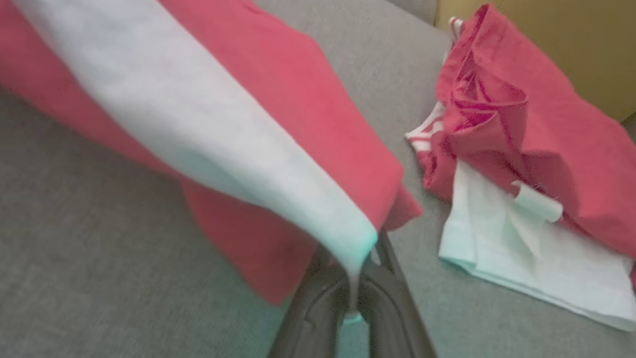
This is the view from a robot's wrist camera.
What depth does the camera see the surface at (124, 249) at? (Unit: inches) Round it. Answer in JSON. Answer: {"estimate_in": 5}
Tell me the distance from the viewpoint to the surface at (134, 177). (Unit: inches) Round it. Answer in JSON. Answer: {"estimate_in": 5}
What's the distance between the surface at (486, 69) and the surface at (563, 8)? (Unit: inches) Round it. Answer in JSON. Answer: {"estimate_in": 13}
